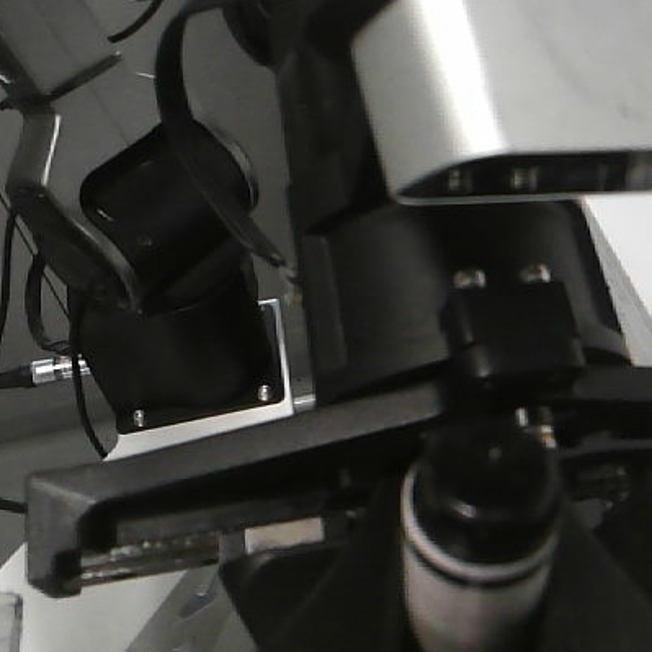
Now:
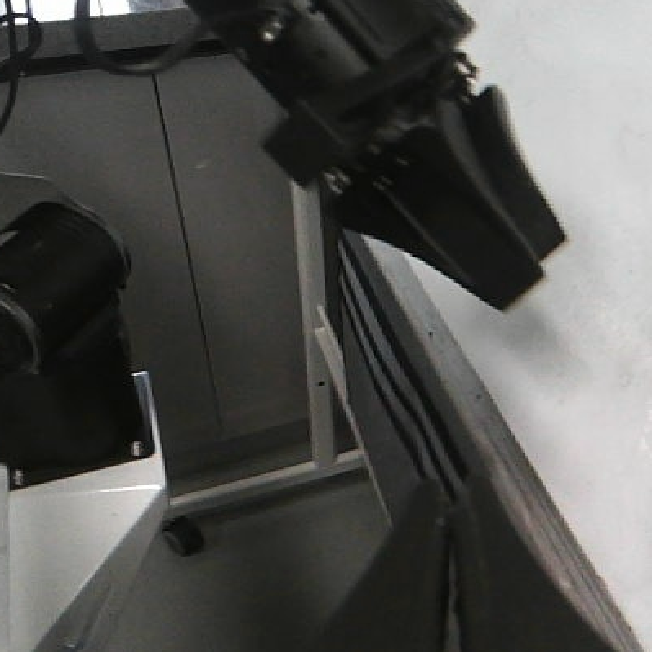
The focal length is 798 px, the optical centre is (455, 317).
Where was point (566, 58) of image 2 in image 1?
out of view
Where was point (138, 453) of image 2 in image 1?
[266, 398]
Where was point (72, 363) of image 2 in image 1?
[190, 301]
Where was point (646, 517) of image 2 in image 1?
out of view
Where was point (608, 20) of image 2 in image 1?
out of view
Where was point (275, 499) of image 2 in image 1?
hidden
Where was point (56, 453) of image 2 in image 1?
[177, 393]
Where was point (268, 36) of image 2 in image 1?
moved
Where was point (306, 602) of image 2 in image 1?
hidden
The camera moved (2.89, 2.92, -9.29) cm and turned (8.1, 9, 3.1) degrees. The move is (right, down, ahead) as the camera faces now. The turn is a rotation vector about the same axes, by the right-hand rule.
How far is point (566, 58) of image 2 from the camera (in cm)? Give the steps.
Match in image 1: out of view, so can't triangulate
Depth ~ 50.5 cm
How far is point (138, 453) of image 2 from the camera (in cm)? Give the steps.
Match in image 1: (266, 398)
Lens distortion: small
Without the rotation = (266, 398) rotated by (-8.1, -9, -3.1) degrees = (128, 537)
Parallax in y = 537 - 453 = 84 px
Pixels from centre = 537 - 317 = 220 px
Depth = (focal length * move down - pixels from centre * move ahead) / parallax = (798 * 2.92 - 220 * (-9.29)) / 84 = (2330.16 - (-2043.8)) / 84 = 4373.96 / 84 = 52.1 cm
